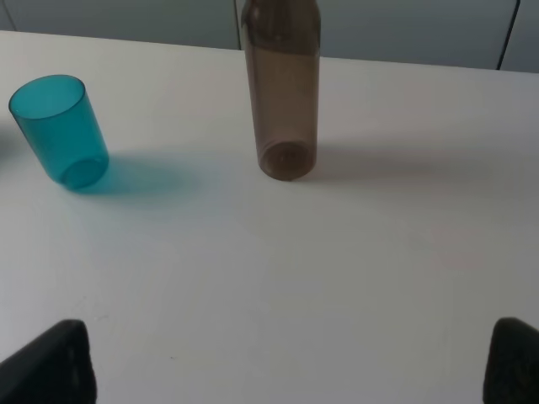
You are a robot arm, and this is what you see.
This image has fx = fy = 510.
Query: To move the teal cup farther from the frame's centre, would a right or left pan of the camera help?
Result: right
Query: If the left and right halves of the photo were swapped, would the teal cup end up in the right half?
Result: yes
